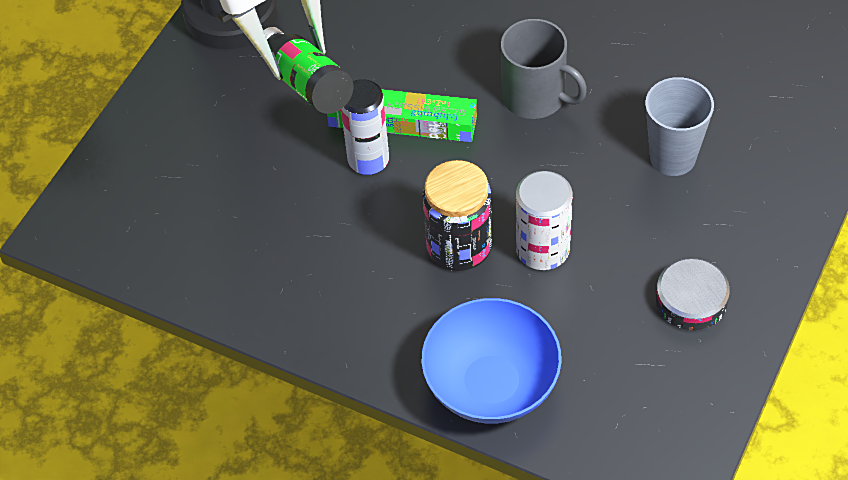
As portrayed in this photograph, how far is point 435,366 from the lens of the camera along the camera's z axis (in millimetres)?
2018

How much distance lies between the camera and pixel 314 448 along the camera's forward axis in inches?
110.05

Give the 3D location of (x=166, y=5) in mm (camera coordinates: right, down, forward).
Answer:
(-495, -451, 3342)

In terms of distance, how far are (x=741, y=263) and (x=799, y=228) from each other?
9.0 centimetres

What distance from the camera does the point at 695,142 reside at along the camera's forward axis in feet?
6.970

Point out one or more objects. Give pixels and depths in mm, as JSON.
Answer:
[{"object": "mug", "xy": [536, 83], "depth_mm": 2187}, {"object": "bowl", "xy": [491, 360], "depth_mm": 2044}]

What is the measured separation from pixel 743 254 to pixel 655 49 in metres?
0.338

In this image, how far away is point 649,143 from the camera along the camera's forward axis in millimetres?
2166

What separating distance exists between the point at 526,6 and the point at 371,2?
0.211 meters

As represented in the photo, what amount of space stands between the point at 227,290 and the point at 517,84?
448 mm

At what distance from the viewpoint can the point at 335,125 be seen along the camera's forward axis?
2.249m

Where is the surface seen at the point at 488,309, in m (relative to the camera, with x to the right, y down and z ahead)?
(0.076, 0.082, 2.041)

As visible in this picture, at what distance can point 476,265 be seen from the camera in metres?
2.114

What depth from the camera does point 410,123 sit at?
2218mm

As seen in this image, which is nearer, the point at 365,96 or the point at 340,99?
the point at 340,99

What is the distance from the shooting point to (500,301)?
6.660ft

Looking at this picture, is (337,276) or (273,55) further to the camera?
(337,276)
